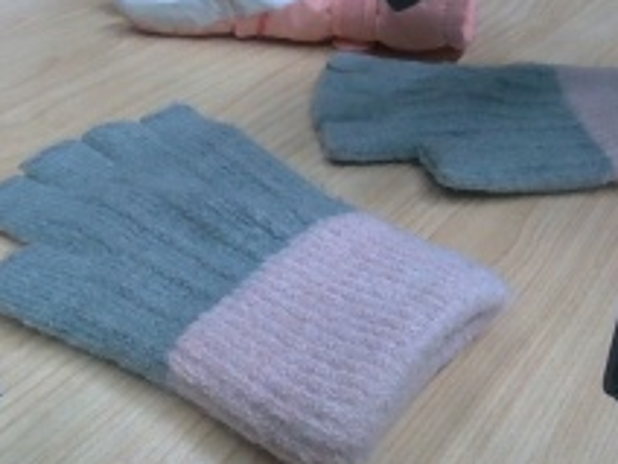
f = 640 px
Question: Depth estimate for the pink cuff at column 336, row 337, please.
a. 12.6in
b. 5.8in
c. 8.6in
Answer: b

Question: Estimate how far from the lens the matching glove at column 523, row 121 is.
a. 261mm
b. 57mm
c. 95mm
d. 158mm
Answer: a

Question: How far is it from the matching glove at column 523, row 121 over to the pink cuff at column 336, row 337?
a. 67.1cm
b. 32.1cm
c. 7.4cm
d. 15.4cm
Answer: d

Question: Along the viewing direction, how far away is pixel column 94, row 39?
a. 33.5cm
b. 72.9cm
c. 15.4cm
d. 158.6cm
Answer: a

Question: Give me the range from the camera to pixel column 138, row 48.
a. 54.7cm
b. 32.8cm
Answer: b

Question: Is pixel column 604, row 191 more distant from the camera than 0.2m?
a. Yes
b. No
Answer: a

